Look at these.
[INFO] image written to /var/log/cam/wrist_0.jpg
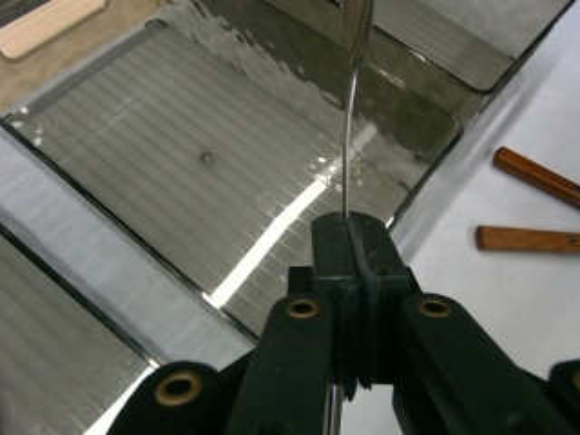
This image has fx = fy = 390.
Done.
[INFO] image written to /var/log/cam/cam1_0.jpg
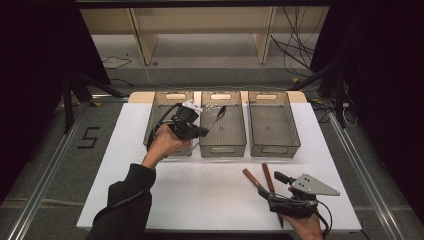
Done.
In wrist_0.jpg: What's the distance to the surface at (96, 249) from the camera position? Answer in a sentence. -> The camera sees the surface at (96, 249) at a depth of 25 cm.
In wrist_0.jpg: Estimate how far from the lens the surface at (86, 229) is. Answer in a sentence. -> The surface at (86, 229) sits 25 cm from the camera.
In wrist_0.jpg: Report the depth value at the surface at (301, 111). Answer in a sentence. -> The depth of the surface at (301, 111) is 29 cm.
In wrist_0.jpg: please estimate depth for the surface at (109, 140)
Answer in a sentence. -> From the lens, the surface at (109, 140) is about 28 cm away.
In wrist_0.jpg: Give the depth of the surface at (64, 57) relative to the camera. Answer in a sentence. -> The distance from the camera to the surface at (64, 57) is 29 cm.
